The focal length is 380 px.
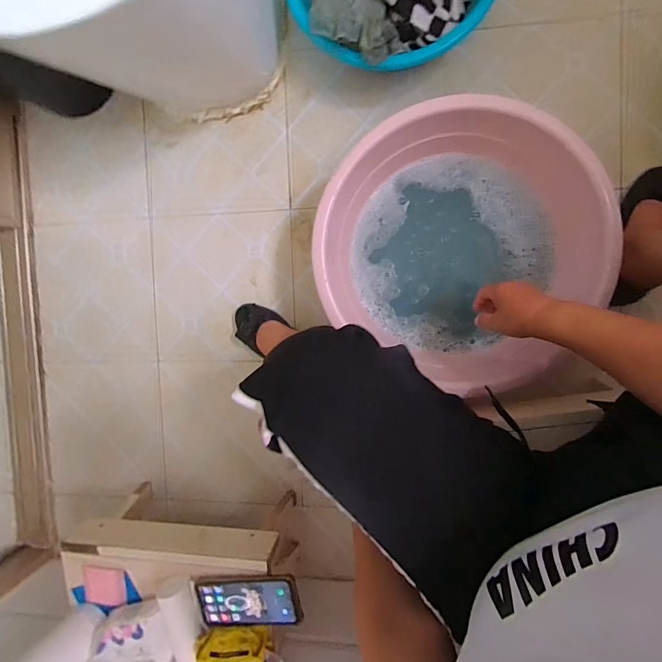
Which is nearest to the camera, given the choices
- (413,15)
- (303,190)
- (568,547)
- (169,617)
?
(568,547)

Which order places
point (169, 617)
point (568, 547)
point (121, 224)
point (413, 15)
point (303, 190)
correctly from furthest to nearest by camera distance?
point (121, 224) → point (303, 190) → point (169, 617) → point (413, 15) → point (568, 547)

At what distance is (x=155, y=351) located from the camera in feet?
2.672

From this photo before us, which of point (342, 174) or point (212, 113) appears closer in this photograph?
point (342, 174)

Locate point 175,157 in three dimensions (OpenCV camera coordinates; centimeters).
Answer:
(-31.4, -35.5, 75.9)

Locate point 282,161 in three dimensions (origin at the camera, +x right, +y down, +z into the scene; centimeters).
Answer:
(-9.3, -33.5, 72.5)

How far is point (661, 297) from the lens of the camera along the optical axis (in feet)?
2.092

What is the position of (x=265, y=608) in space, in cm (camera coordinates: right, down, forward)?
(-9.5, 40.8, 58.5)

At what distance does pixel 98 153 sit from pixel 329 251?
1.923ft

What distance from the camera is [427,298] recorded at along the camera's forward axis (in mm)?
639

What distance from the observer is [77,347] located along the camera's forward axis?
0.839m

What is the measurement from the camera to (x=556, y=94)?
0.647 metres

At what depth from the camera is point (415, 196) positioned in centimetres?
61.9

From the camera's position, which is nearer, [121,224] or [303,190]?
[303,190]

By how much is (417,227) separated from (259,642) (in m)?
0.682

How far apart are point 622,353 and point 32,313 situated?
1041 mm

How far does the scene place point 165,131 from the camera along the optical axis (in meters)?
0.754

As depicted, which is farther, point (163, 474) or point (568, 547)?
point (163, 474)

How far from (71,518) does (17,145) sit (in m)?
0.799

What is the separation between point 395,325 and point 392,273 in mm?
90

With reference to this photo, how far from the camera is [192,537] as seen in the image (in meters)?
0.632

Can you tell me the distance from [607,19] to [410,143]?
1.486ft

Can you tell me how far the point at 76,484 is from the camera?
871 mm
